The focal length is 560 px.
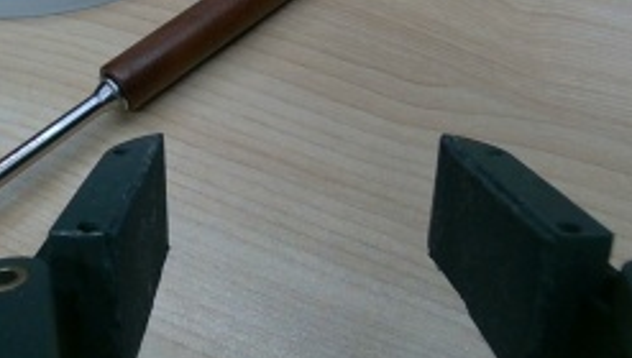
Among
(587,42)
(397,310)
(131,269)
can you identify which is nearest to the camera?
(131,269)

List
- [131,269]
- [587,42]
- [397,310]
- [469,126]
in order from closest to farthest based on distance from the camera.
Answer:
[131,269]
[397,310]
[469,126]
[587,42]

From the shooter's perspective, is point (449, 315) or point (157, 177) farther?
point (449, 315)

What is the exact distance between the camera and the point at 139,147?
0.09 m

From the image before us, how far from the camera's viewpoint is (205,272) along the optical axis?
157 mm

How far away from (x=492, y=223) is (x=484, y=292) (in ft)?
0.04

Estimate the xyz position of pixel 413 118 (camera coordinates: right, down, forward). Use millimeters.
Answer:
(32, -20, 189)

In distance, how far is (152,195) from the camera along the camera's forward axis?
9.0 cm

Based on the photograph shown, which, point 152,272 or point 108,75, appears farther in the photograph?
point 108,75

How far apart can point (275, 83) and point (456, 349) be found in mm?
100

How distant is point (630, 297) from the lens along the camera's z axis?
0.07m

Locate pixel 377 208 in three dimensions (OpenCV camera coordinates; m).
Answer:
(0.018, 0.009, 0.171)

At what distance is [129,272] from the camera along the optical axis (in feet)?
0.25

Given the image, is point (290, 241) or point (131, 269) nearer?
point (131, 269)

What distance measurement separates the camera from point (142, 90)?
17.2 centimetres

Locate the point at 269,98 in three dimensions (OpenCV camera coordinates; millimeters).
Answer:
(-16, -28, 188)

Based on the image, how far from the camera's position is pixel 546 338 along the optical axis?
7.8cm

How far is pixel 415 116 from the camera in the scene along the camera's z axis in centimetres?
18.9

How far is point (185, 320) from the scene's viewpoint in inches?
5.89

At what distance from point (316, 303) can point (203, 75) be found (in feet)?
0.29

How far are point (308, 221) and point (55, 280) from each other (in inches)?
4.09

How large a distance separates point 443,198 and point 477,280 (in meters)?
0.02

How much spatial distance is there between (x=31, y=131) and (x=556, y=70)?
18.2 cm
